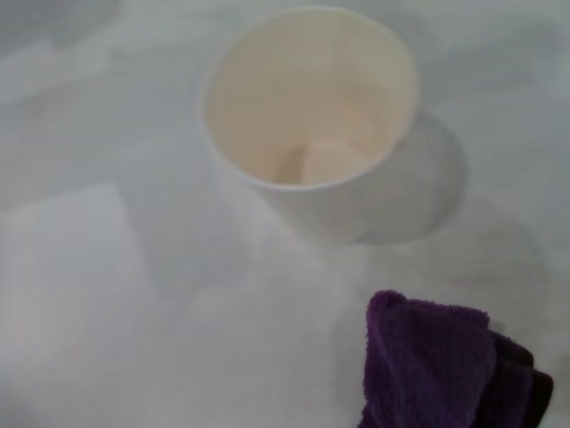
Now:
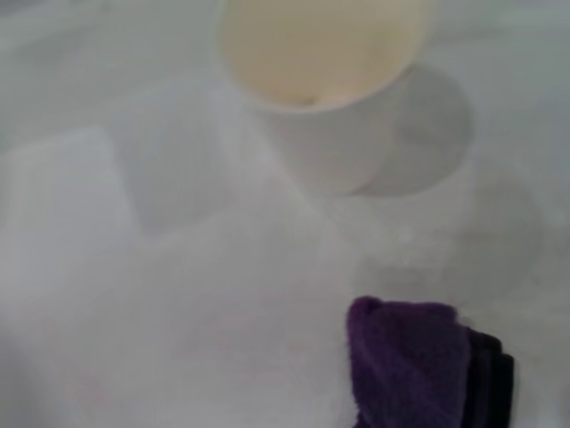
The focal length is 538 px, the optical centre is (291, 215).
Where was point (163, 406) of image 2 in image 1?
out of view
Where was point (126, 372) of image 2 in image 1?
out of view
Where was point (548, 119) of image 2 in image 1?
out of view
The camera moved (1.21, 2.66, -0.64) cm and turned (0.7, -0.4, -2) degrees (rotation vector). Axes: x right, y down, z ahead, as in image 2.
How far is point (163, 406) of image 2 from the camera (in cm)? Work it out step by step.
Same point in image 1: out of view, so can't triangulate
Estimated depth ≈ 21.3 cm
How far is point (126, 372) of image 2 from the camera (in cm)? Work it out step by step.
Same point in image 1: out of view, so can't triangulate
Estimated depth ≈ 22.1 cm
